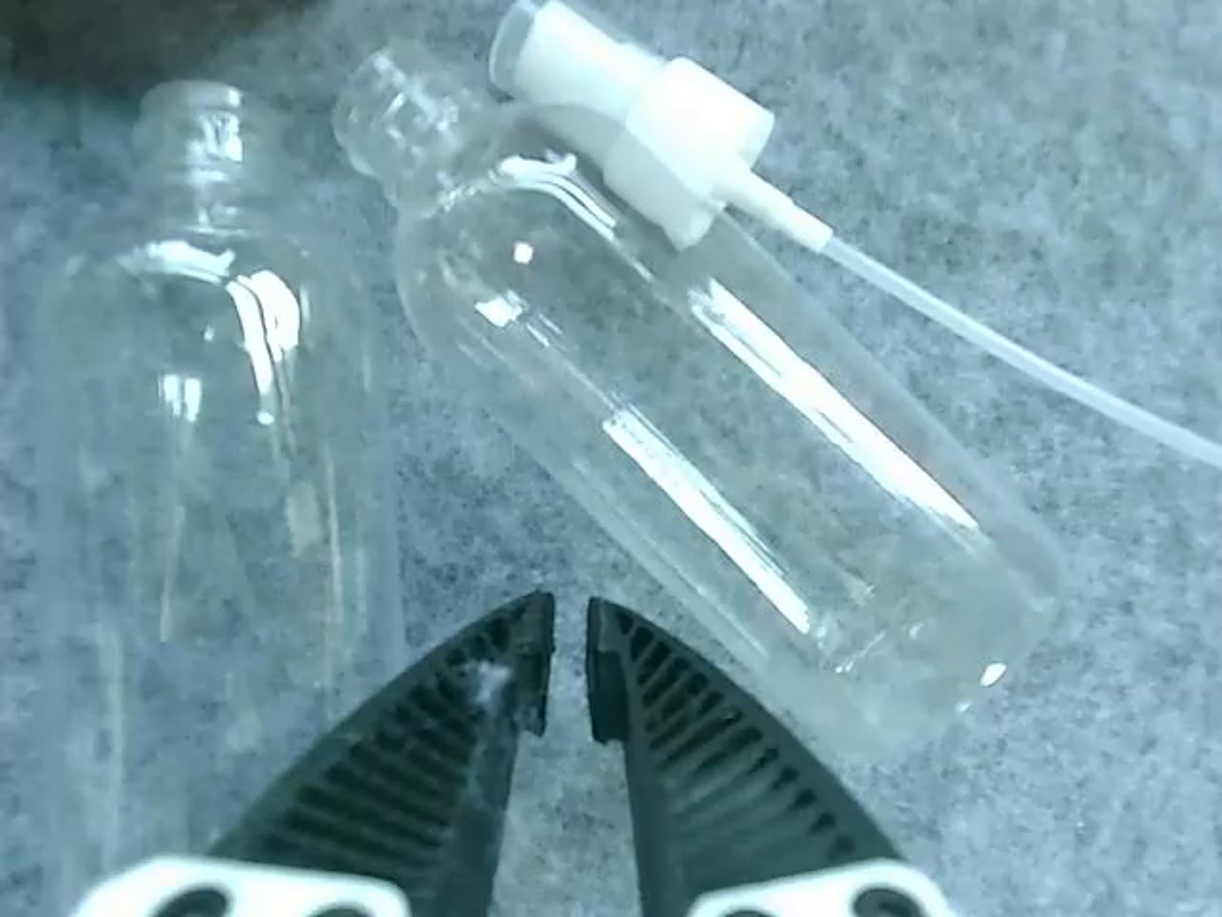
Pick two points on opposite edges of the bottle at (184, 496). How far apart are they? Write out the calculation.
Real span ~ 4.9 cm
Endpoints: (43, 498), (387, 495)
Span in the image = sqrt((387 - 43)**2 + (498 - 495)**2) = 344 px
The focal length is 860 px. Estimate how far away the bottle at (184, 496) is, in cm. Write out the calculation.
Depth = focal length * real span / span in the image = 860 * 4.9 / 344 = 12.2 cm
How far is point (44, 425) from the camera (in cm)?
12.8
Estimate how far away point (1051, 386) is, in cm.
14.6
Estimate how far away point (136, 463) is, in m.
0.129
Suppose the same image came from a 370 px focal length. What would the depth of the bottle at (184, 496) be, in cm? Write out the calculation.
Depth = focal length * real span / span in the image = 370 * 4.9 / 344 = 5.3 cm
